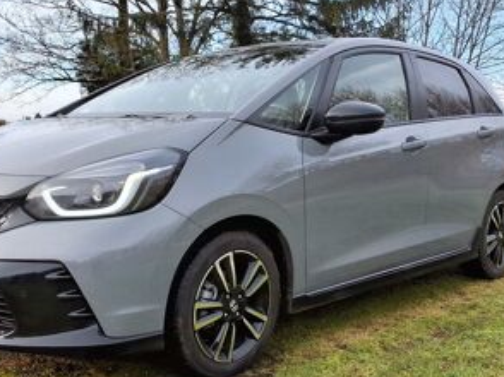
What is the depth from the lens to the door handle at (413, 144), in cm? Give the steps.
Edge pixels: (401, 144), (426, 144)
Physical size parallel to the image plane: about 13.5 cm
Size in the image = 426 - 401 = 25 px
Focal length: about 660 px
Distance = focal length * physical size / size in the image = 660 * 13.5 / 25 = 356.4 cm
